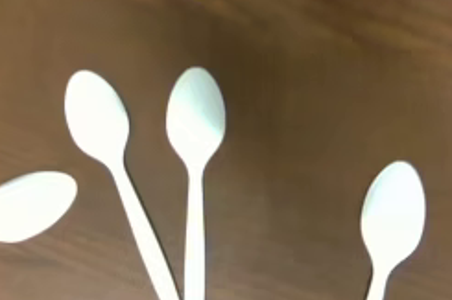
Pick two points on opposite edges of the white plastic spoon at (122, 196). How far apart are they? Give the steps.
Real span ≈ 14.1 cm
Edges: (81, 71), (151, 282)
Apparent span = √((151 - 81)² + (282 - 71)²) = 222 px
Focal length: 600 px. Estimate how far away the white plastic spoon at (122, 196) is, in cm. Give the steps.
Depth = focal length × real span / apparent span = 600 × 14.1 / 222 = 38.1 cm
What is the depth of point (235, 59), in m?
0.392
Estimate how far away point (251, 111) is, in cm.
38.3
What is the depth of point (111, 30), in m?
0.402
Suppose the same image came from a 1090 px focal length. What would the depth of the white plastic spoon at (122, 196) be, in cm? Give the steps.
Depth = focal length × real span / apparent span = 1090 × 14.1 / 222 = 69.2 cm
